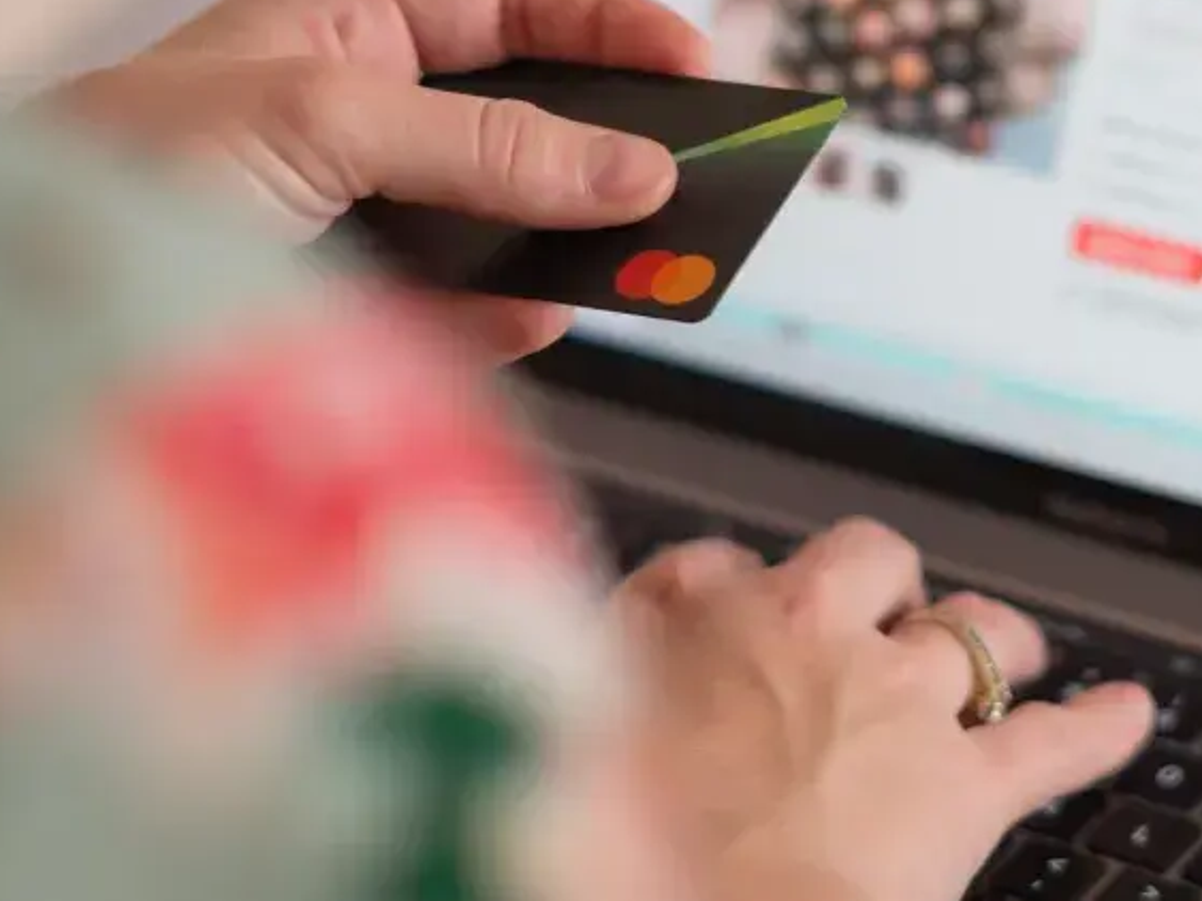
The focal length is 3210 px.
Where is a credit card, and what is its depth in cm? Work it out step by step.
Location: (652, 250)
Endpoints: (378, 255), (835, 127)
Apparent span = √((835 - 378)² + (255 - 127)²) = 475 px
Real span ≈ 8.3 cm
Depth = focal length × real span / apparent span = 3210 × 8.3 / 475 = 56.1 cm
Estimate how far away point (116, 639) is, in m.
0.30
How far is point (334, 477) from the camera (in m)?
0.30
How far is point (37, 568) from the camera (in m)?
0.29
